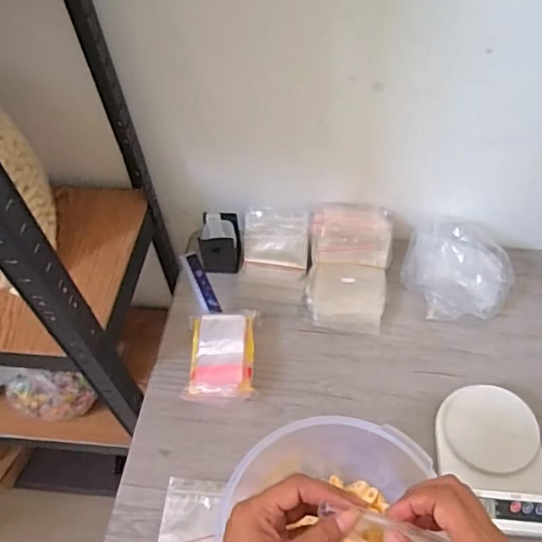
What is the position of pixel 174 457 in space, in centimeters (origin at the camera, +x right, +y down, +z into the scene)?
(-12.7, 24.5, 68.9)

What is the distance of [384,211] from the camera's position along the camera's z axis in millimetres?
828

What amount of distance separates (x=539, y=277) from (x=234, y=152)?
51.0cm

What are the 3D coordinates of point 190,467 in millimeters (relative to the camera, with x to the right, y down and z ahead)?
(-103, 254, 676)

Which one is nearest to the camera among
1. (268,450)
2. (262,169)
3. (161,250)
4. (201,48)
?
(268,450)

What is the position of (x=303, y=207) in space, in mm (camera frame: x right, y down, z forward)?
(54, -101, 869)

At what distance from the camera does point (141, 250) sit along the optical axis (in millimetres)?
807

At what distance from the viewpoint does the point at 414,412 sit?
2.320 feet

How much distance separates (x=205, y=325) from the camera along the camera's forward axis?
75.7 cm

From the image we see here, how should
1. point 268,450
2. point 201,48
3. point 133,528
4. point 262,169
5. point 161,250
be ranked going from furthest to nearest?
point 161,250 > point 262,169 > point 201,48 > point 133,528 > point 268,450

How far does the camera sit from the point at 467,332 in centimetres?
77.4

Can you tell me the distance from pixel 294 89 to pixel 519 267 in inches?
17.32

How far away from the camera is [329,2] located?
0.660m

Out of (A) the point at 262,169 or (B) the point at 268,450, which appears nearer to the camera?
(B) the point at 268,450

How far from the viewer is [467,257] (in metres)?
0.770

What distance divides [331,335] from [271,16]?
0.434 m

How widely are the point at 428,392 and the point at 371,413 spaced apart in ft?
0.285

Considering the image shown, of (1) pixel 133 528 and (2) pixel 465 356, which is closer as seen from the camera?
(1) pixel 133 528

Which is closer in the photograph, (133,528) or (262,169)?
(133,528)

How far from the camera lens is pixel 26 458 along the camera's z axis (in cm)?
129.6

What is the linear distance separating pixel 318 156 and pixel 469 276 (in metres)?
0.283

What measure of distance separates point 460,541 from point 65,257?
637 millimetres

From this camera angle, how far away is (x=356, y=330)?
30.20 inches
